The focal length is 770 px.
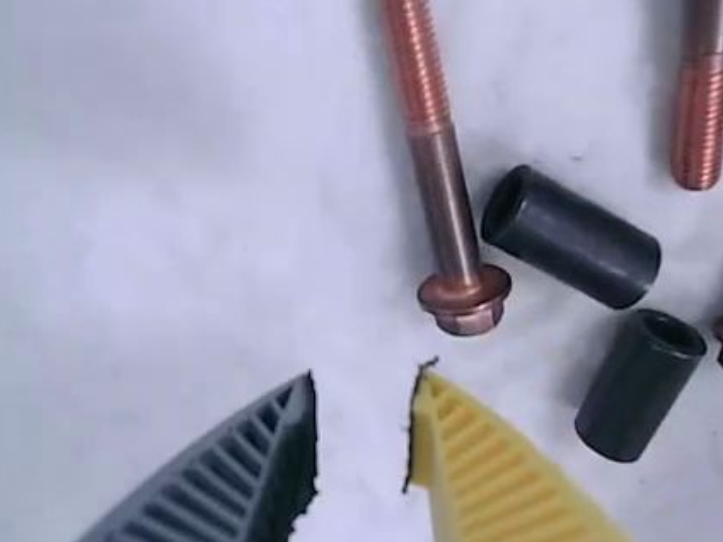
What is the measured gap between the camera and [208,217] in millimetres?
168

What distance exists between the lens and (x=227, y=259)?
0.17 m

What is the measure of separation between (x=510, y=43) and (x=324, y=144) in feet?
0.14

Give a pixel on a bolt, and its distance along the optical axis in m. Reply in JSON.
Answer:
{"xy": [439, 154], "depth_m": 0.151}

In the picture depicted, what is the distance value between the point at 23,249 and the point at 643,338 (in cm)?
13.8

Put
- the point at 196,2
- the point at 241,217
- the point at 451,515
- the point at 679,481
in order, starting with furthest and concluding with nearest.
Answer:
the point at 679,481 > the point at 241,217 > the point at 196,2 > the point at 451,515

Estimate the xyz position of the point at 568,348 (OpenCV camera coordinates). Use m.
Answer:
(0.049, 0.019, 0.183)

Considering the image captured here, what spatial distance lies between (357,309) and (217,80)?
60mm

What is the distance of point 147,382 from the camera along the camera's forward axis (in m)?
0.19

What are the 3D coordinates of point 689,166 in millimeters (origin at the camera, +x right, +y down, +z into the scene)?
(66, -21, 155)

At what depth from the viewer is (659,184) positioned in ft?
0.54

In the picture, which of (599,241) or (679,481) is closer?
(599,241)

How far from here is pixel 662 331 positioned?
0.564 ft

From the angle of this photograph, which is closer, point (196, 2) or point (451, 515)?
point (451, 515)

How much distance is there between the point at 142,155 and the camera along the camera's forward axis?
0.531 feet

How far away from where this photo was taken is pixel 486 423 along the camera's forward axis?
111 millimetres

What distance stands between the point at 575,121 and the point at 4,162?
119 millimetres

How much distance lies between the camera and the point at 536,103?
0.16 m
